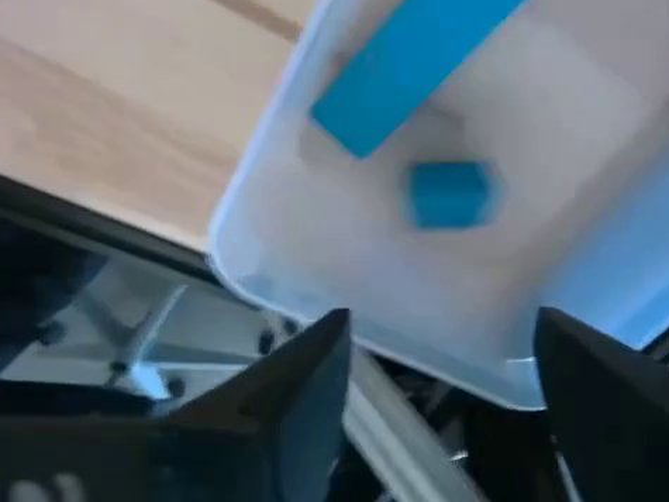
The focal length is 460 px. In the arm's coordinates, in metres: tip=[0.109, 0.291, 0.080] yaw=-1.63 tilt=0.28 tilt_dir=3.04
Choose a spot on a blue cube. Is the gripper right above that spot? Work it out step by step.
Blue cube: pixel (448, 192)
Where the gripper would land: (432, 201)
Gap right in the image ≈ 0.005 m
Gap up in the image ≈ 0.002 m
Image right, in the arm's axes = (cos(yaw), sin(yaw)) = (cos(-1.63), sin(-1.63)) = (-0.059, -0.998)
Image up, in the arm's axes = (-sin(yaw), cos(yaw)) = (0.998, -0.059)
Move = gap right * image right + gap up * image up = 0.005 * (-0.059, -0.998) + 0.002 * (0.998, -0.059) = (0.002, -0.005) m
Goal = tip + move = (0.109, 0.291) + (0.002, -0.005) = (0.111, 0.286) m
Distance to move = sqrt(0.002^2 + (-0.005)^2) = 0.005 m
Lined up (within 0.02 m)? 0.005 < 0.02, so yes
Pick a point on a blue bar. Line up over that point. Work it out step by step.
Blue bar: pixel (416, 65)
Where the gripper would land: (432, 201)
Gap right in the image ≈ -0.007 m
Gap up in the image ≈ 0.046 m
Image right, in the arm's axes = (cos(yaw), sin(yaw)) = (cos(-1.63), sin(-1.63)) = (-0.059, -0.998)
Image up, in the arm's axes = (-sin(yaw), cos(yaw)) = (0.998, -0.059)
Move = gap right * image right + gap up * image up = -0.007 * (-0.059, -0.998) + 0.046 * (0.998, -0.059) = (0.046, 0.004) m
Goal = tip + move = (0.109, 0.291) + (0.046, 0.004) = (0.155, 0.295) m
Distance to move = sqrt(0.046^2 + 0.004^2) = 0.046 m
Lined up already (within 0.02 m)? 0.046 >= 0.02, so no
